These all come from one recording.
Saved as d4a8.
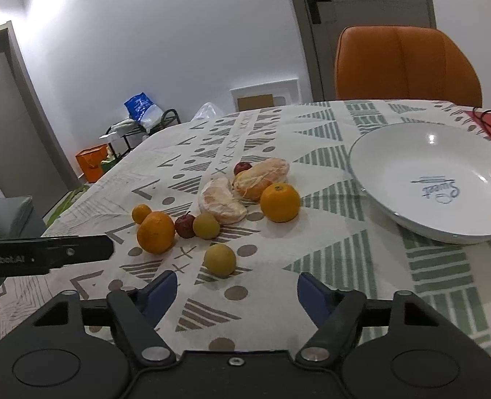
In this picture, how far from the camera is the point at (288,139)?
Around 15.5 in

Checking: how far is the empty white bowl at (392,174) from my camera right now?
Around 10.6 in

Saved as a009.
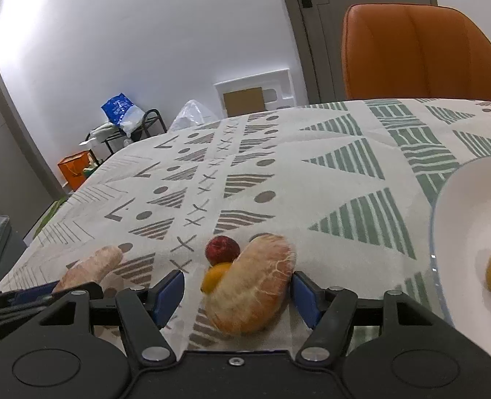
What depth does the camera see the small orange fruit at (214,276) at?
Around 6.4 in

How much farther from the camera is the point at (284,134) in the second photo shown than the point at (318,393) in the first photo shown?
11.2 in

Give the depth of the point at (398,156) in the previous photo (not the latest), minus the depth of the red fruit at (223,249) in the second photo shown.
4.0 in

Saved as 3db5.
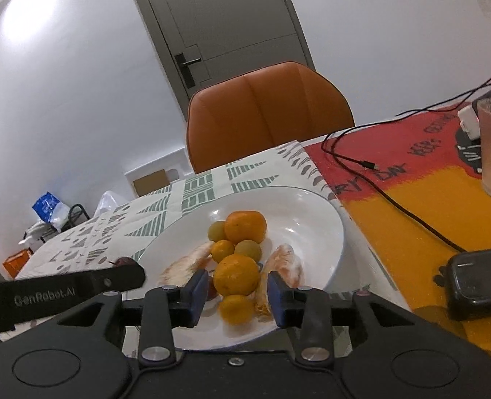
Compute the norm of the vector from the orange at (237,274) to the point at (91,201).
Around 77.2 in

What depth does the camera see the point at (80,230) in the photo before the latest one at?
Around 11.3 in

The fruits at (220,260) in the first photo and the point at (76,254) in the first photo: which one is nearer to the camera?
The point at (76,254) in the first photo

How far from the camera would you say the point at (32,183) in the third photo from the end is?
Around 80.3 in

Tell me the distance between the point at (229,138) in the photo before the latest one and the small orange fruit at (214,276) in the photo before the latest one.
Around 9.6 in

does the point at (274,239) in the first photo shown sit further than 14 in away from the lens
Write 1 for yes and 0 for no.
0

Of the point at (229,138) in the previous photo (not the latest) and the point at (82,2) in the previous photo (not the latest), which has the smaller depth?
The point at (229,138) in the previous photo (not the latest)

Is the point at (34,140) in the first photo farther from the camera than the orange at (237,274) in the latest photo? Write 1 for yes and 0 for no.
1

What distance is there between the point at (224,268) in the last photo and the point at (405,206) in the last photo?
Around 8.2 in

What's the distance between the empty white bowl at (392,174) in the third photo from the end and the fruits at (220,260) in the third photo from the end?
Around 8.1 in

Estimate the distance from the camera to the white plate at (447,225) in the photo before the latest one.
Around 4.9 in

